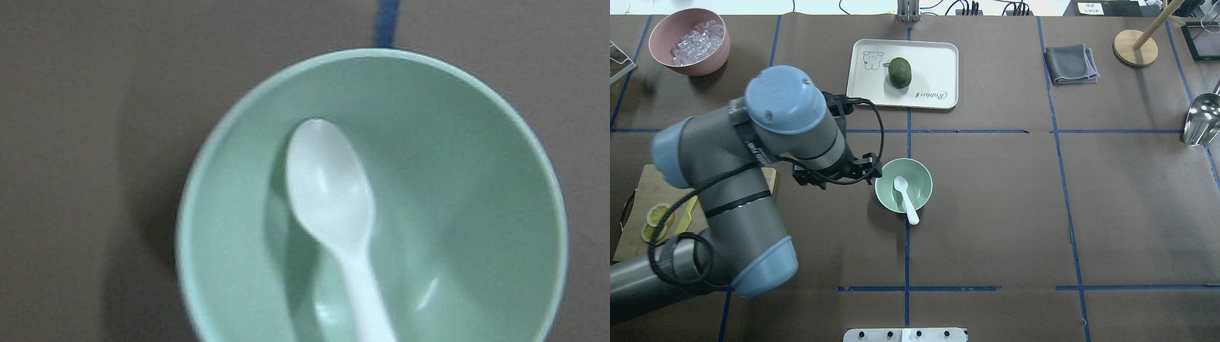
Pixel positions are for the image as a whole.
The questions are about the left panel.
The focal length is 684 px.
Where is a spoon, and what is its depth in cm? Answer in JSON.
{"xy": [338, 218], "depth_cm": 27.5}
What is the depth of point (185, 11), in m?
0.280
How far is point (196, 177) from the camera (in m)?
0.228
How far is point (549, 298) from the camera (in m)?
0.241
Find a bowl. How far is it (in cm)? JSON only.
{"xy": [478, 197], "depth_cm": 26.3}
